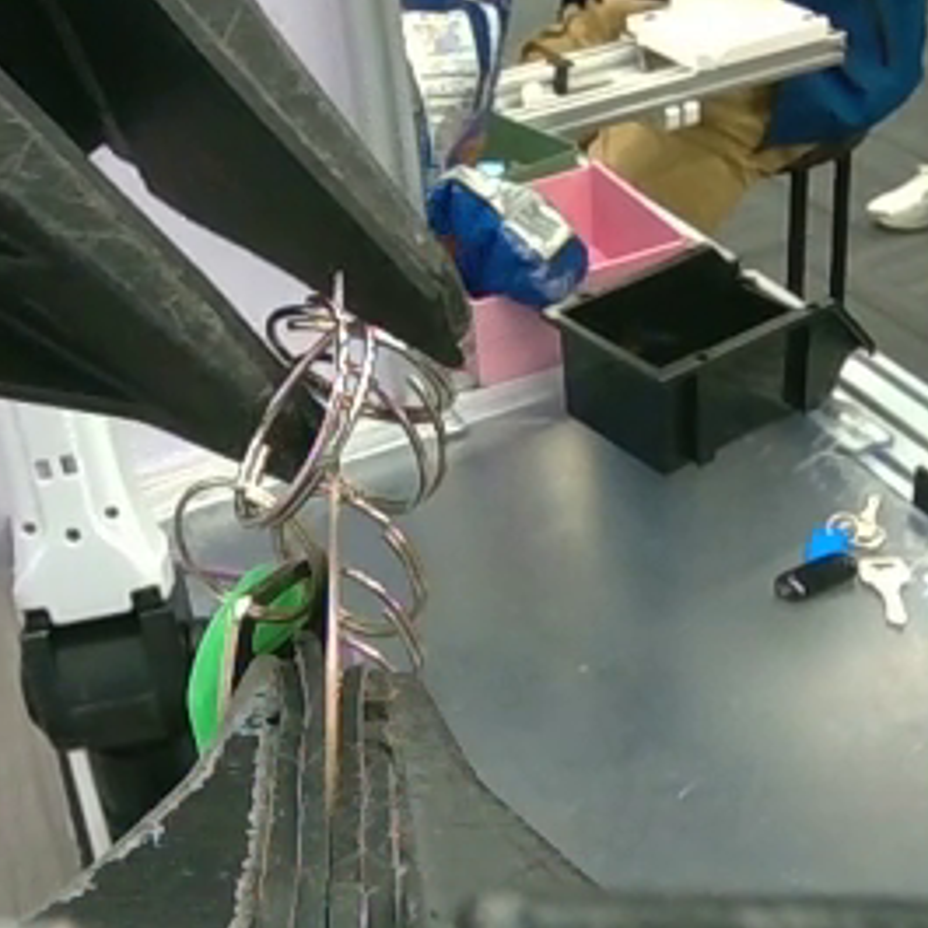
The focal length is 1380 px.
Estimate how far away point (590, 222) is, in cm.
106.8
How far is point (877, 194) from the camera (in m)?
3.012
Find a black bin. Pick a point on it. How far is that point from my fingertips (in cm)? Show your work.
Where the fingertips would meet: pixel (336, 691), depth ≈ 14.9 cm
Black bin: pixel (772, 358), depth ≈ 86.2 cm
Forward = object depth - fingertip depth = 86.2 - 14.9 = 71.3 cm
Right of the fingertips ≈ 25.7 cm
Down from the fingertips ≈ -12.1 cm
Straight-line distance = √(forward² + right² + down²) = √(71.3² + 25.7² + (-12.1)²) = 76.8 cm
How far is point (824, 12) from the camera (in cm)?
144.7
